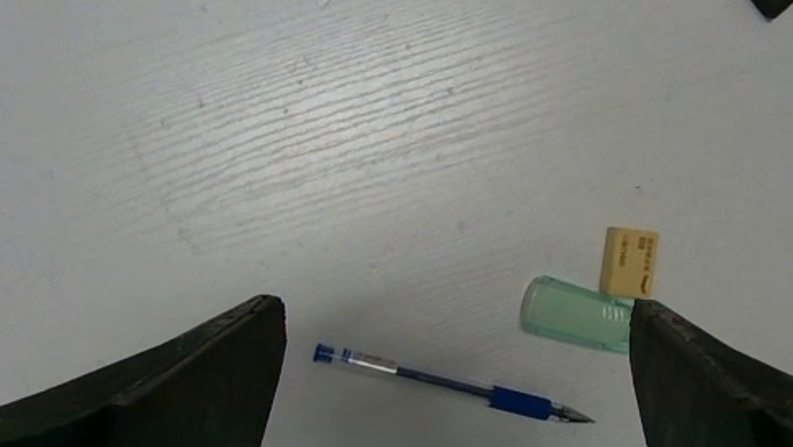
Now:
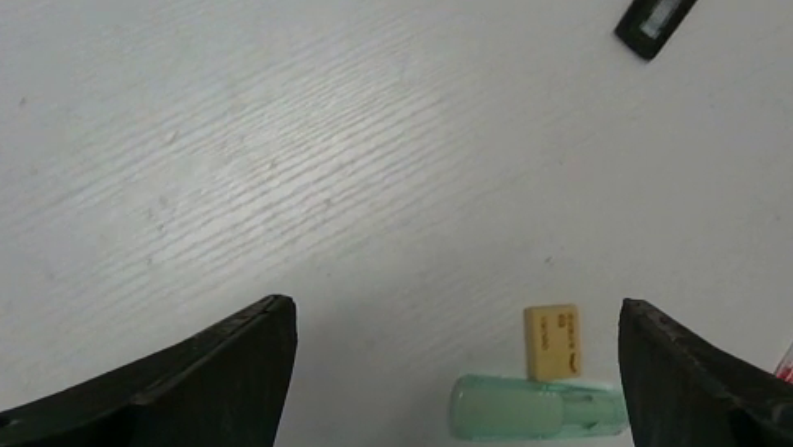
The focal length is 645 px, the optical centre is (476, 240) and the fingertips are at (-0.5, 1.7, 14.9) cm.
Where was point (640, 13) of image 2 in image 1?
out of view
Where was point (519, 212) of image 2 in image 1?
[620, 136]
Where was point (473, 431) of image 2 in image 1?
[540, 327]
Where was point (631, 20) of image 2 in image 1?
out of view
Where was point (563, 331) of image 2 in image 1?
[641, 253]
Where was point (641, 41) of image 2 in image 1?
out of view
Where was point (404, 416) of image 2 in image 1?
[481, 300]
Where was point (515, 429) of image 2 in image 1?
[580, 334]
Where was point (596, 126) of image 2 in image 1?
[708, 71]
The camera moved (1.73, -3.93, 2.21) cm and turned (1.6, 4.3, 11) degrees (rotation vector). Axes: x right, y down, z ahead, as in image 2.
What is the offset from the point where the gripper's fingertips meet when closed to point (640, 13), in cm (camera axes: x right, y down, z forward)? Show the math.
In image 1: out of view, so can't triangulate
Estimated depth ~ 30.3 cm
Right of the camera = (x - centre x) * depth / focal length = (640 - 476) * 30.3 / 645 = 7.7 cm
Down from the camera = (y - centre y) * depth / focal length = (13 - 240) * 30.3 / 645 = -10.7 cm
Offset = (right, down, depth) - fingertips = (7.7, -10.7, 30.3) - (-0.5, 1.7, 14.9) = (8.2, -12.4, 15.4) cm
Between the fingers? no
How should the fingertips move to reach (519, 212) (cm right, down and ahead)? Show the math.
In image 1: (620, 136)
Lens distortion: small
Without the rotation = (620, 136) rotated by (-1.6, -4.3, -11) degrees = (549, 135)
Shift in y = 135 - 212 = -77 px
Pixels from centre = 135 - 240 = -105 px
Depth = (focal length * move down - pixels from centre * move ahead) / shift = (645 * (-3.93) - (-105) * 2.21) / (-77) = (-2534.85 - (-232.05)) / (-77) = -2302.8 / (-77) = 29.9 cm
Right of the camera = (x - centre x) * depth / focal length = (519 - 476) * 29.9 / 645 = 2.0 cm
Down from the camera = (y - centre y) * depth / focal length = (212 - 240) * 29.9 / 645 = -1.3 cm
Offset = (right, down, depth) - fingertips = (2.0, -1.3, 29.9) - (-0.5, 1.7, 14.9) = (2.5, -3.0, 15.0) cm
Between the fingers? no
